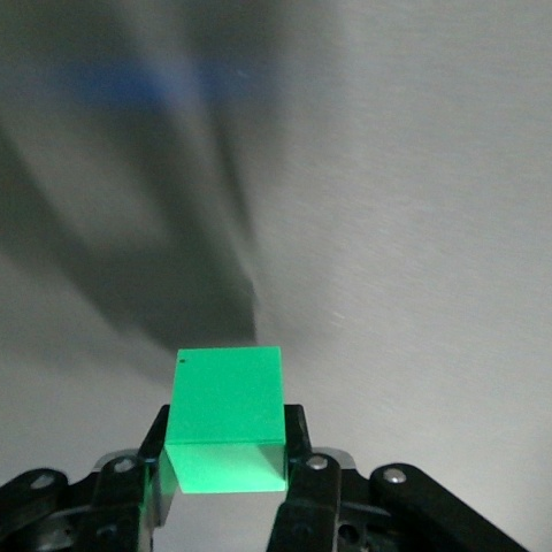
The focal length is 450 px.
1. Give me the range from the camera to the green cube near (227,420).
Close to 12.8cm.
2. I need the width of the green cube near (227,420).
I'd estimate 3.4cm.
